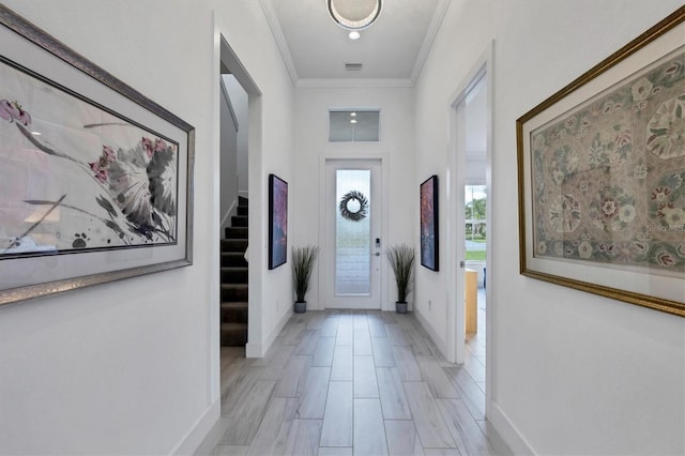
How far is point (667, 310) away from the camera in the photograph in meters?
0.89

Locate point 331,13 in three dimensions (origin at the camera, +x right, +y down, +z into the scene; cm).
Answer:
(-10, -188, 285)

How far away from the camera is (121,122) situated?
3.83 feet

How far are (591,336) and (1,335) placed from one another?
5.91 feet

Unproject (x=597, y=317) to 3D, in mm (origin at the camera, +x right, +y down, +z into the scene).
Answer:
(924, 324, 1178)

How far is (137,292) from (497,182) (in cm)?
196

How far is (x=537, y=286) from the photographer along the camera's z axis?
1549mm

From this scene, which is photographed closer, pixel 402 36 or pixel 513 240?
pixel 513 240

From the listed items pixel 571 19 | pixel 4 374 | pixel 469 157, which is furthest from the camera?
pixel 469 157

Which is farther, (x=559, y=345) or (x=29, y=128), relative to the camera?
(x=559, y=345)

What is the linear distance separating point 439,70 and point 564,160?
8.01 feet

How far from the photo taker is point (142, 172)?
1294 millimetres

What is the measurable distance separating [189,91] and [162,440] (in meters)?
1.68

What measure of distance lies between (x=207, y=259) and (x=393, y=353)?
2.06 meters

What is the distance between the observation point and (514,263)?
1773 millimetres

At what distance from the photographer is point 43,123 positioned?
0.87 metres

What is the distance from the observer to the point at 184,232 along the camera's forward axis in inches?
64.0

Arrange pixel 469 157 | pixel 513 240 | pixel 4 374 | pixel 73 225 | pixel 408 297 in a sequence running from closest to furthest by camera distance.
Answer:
pixel 4 374
pixel 73 225
pixel 513 240
pixel 408 297
pixel 469 157

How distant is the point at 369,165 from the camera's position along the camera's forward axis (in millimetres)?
4883

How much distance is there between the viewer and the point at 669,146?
2.94 ft

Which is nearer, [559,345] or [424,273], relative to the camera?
[559,345]

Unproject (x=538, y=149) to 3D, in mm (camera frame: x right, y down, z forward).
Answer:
(923, -370, 1528)

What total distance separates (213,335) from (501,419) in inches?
69.6
